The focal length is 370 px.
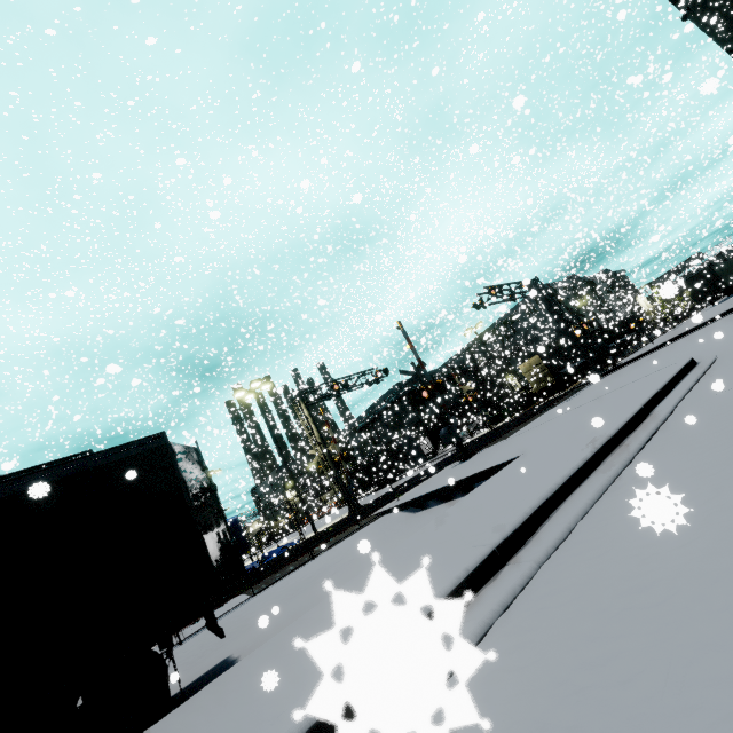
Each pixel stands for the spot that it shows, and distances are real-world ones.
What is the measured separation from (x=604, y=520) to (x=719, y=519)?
3.56 ft

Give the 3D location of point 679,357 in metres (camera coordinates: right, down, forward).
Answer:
(11.47, -0.31, 13.42)

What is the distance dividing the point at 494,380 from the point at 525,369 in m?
17.3

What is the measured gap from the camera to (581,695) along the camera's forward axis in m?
1.85

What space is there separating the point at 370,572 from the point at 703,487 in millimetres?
4217

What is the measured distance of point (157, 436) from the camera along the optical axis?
623cm

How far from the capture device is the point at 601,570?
281cm

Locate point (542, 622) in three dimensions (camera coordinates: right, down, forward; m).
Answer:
(1.24, 1.81, 2.59)

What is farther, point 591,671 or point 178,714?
point 178,714

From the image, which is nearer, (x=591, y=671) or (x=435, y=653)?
(x=435, y=653)

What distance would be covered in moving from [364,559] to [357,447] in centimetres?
5273

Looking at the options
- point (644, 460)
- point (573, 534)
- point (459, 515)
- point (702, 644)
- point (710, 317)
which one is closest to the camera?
point (702, 644)

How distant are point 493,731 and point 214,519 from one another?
19.4 ft

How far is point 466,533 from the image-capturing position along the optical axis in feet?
15.5

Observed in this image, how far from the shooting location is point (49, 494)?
17.3ft

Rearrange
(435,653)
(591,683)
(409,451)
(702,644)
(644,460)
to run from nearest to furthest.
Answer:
(435,653), (702,644), (591,683), (644,460), (409,451)

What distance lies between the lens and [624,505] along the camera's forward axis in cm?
373

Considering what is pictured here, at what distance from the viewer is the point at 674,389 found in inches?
304

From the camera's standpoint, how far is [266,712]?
2.83 m

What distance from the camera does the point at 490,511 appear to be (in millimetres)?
5188

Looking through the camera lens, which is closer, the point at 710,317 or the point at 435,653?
the point at 435,653

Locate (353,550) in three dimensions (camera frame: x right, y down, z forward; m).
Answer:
(-0.39, 5.41, 10.78)

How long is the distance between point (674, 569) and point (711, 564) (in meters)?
0.21
